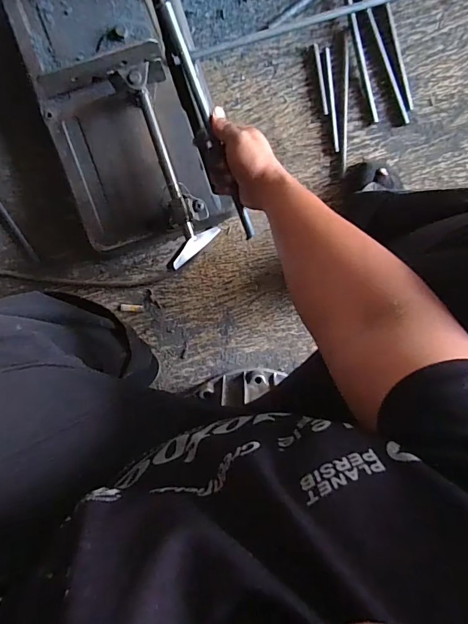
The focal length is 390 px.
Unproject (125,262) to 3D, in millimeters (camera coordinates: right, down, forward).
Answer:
(-194, -90, 707)

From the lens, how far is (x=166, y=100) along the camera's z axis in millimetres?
598

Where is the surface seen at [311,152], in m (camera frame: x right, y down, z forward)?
(0.134, -0.277, 0.682)

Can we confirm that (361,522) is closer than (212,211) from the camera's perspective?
Yes

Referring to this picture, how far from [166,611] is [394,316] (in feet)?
0.74

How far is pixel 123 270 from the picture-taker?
71.1 cm

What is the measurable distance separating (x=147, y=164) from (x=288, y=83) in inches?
11.14

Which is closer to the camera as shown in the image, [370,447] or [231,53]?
[370,447]

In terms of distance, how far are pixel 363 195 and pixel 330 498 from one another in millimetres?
433

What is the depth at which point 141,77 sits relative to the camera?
544mm

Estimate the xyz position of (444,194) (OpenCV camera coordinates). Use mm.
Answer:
(230, -128, 428)

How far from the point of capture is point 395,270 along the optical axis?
0.31 metres

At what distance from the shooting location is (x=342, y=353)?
1.022 feet

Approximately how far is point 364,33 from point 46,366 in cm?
69.2

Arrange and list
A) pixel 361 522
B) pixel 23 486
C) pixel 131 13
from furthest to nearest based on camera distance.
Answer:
pixel 131 13, pixel 23 486, pixel 361 522

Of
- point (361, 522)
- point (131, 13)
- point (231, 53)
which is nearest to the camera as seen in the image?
point (361, 522)

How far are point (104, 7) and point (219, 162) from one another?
32.7cm

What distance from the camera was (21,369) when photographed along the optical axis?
0.35 meters

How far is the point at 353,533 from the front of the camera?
0.559 ft

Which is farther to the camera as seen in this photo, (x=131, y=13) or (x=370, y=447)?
(x=131, y=13)

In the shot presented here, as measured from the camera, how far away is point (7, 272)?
71.1 cm

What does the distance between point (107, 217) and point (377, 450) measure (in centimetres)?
55.8

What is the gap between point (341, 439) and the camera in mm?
228
